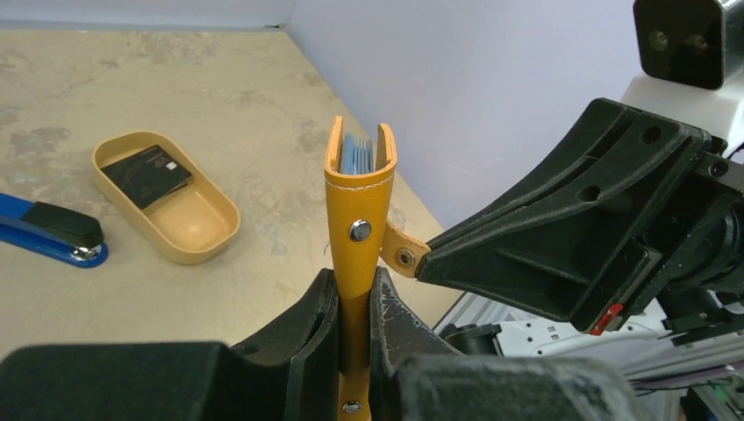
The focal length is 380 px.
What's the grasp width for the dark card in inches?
3.1 inches
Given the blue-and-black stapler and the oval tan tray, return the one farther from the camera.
The oval tan tray
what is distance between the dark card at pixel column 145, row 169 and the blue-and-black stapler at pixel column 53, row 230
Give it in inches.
5.3 inches
